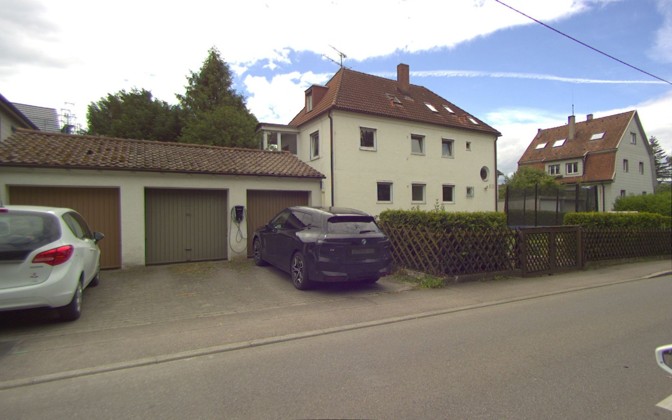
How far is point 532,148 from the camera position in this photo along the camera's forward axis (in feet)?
135

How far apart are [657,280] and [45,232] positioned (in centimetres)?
1273

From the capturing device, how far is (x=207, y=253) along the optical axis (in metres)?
10.4

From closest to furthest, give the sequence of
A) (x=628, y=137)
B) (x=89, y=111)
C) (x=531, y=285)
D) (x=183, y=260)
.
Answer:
1. (x=531, y=285)
2. (x=183, y=260)
3. (x=89, y=111)
4. (x=628, y=137)

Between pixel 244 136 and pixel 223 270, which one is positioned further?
pixel 244 136

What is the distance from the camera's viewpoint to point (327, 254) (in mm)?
6603

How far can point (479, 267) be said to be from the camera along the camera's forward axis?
8767 millimetres

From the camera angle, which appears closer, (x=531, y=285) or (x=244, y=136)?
(x=531, y=285)

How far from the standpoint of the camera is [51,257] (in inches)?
181

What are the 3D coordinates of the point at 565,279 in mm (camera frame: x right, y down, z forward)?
(5622, 1593, 8539)

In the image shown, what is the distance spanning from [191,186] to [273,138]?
49.1 ft

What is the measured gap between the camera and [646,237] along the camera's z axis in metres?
13.9

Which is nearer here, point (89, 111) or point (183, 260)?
point (183, 260)

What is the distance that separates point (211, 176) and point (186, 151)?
2.12 m

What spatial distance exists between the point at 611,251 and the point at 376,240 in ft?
34.0

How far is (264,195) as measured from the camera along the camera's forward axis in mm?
11383

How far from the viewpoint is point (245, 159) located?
472 inches

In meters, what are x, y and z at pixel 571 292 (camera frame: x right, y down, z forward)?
(4.87, 1.60, 7.21)

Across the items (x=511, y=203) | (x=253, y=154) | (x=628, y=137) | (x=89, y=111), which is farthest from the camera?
(x=628, y=137)

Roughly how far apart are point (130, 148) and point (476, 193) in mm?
20410

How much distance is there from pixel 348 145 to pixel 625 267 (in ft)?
40.9

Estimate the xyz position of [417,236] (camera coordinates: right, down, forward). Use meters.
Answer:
(1.92, 0.55, 8.42)

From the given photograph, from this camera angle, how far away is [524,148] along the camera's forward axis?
41905 millimetres
